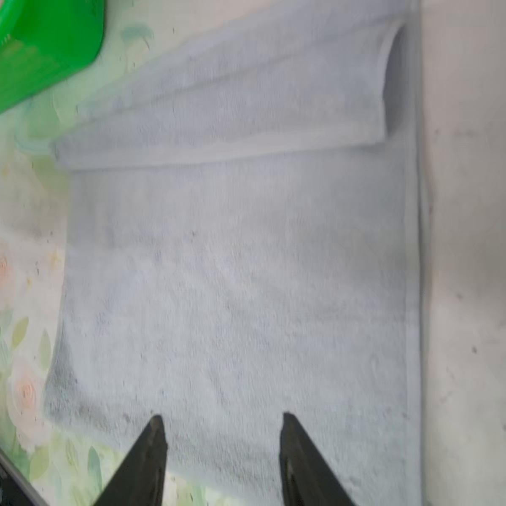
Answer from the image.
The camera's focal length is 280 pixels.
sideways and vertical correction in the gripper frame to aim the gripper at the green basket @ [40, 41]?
left: 17.2 cm / up: 14.8 cm

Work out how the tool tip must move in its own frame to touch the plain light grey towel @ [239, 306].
right: 1.6 cm / down: 3.5 cm / forward: 11.9 cm

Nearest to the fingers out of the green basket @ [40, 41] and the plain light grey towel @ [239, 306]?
the plain light grey towel

